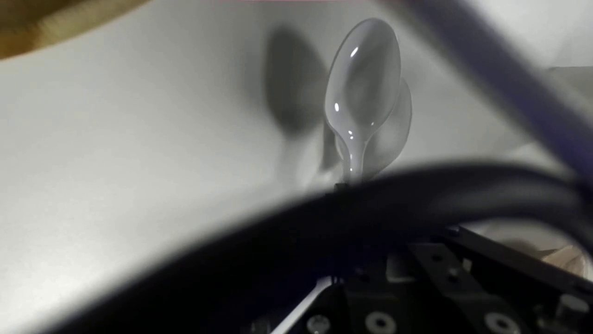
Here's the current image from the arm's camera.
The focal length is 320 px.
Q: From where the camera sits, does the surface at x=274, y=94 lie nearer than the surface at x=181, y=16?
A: No
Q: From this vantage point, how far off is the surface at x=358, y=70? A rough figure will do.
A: Around 16 cm.
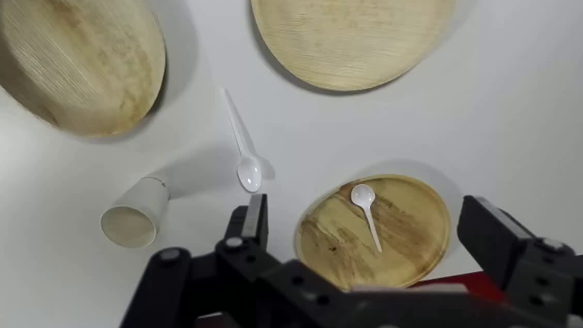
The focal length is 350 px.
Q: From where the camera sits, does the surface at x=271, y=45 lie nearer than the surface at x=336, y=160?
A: Yes
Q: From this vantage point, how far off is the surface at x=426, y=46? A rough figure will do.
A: Around 45 cm.
